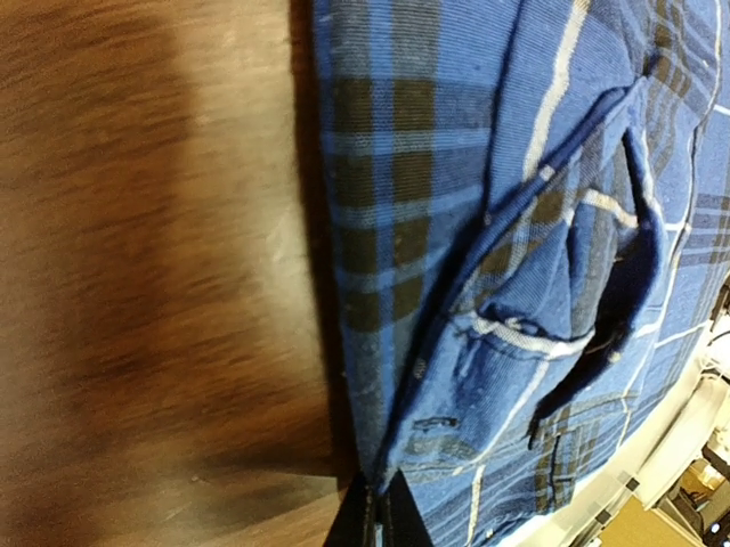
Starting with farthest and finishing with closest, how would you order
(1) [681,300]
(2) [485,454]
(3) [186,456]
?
1. (1) [681,300]
2. (2) [485,454]
3. (3) [186,456]

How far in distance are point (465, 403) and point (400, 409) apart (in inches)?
0.66

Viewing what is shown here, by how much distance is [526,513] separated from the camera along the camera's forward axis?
15.1 centimetres

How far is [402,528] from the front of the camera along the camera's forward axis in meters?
0.06

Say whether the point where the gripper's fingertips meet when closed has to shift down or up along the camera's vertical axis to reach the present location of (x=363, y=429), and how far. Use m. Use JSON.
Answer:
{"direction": "up", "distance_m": 0.023}

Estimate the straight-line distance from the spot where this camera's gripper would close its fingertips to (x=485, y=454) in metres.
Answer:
0.03

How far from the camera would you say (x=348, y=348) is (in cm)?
7.0

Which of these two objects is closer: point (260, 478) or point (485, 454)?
point (260, 478)

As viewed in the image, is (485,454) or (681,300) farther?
(681,300)

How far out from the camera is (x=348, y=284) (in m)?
0.06

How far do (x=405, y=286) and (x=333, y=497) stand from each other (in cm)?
6.8

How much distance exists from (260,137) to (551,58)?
0.06m

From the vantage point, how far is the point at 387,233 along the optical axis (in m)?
0.06

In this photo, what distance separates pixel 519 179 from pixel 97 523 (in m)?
0.12

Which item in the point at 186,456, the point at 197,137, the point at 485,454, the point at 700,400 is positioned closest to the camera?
the point at 197,137

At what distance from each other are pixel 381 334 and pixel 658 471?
85.9 cm

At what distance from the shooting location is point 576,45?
62 mm

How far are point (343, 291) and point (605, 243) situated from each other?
65mm

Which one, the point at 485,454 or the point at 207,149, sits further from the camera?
the point at 485,454

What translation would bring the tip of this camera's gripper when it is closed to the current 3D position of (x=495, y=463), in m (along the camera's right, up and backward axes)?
(0.040, -0.007, -0.023)

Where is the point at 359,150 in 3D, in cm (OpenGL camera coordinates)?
(-0.2, 1.9, -5.3)

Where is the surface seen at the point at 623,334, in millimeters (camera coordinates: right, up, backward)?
(84, -17, -110)

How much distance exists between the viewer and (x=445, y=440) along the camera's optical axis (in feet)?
0.29

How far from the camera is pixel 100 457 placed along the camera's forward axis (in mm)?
56

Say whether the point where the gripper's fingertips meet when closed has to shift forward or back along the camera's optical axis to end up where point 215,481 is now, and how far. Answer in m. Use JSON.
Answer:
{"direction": "back", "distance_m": 0.021}

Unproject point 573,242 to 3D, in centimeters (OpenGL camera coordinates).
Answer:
(4.4, 1.0, -7.8)

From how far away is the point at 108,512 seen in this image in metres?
0.06
